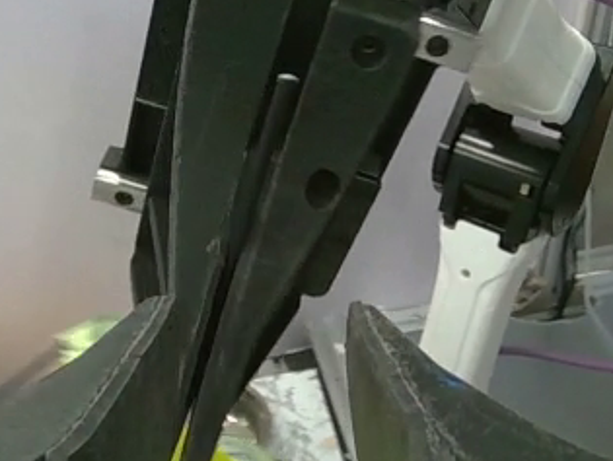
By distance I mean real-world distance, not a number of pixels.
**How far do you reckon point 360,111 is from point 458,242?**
about 37.7 centimeters

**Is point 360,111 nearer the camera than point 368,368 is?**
no

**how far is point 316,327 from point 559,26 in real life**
about 55.1 centimeters

